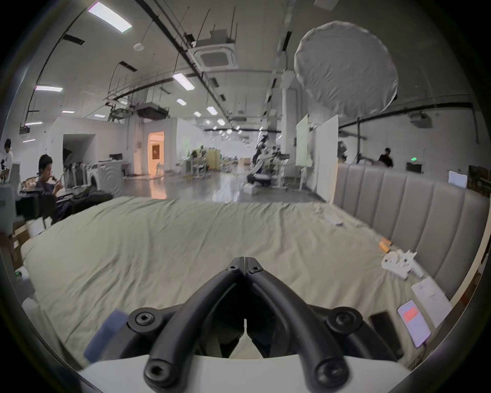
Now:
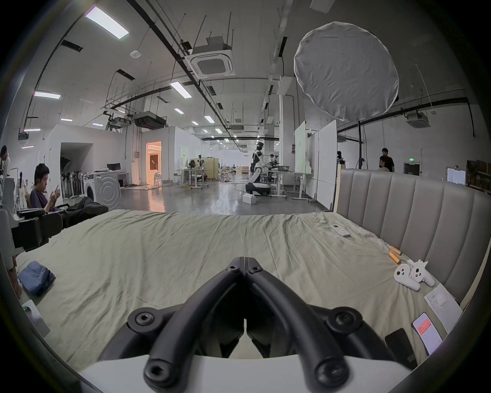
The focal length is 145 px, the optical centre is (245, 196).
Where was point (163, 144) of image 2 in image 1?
[166, 135]
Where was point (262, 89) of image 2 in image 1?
[265, 83]
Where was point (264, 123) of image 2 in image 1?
[267, 116]
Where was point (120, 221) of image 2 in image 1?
[125, 207]
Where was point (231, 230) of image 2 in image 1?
[231, 215]
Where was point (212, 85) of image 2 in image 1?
[215, 76]
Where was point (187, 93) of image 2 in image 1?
[189, 85]
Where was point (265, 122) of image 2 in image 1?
[268, 115]
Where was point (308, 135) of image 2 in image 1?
[310, 129]
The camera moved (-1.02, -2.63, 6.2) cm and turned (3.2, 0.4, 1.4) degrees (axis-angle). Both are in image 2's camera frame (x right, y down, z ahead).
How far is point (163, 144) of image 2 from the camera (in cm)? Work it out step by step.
Same point in image 1: (166, 135)
Lens distortion: too large to triangulate
Depth by eye ~ 637.0 cm
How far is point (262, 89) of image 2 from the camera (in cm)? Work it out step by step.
Same point in image 1: (265, 83)
Lens distortion: too large to triangulate
Depth by eye ~ 555.3 cm
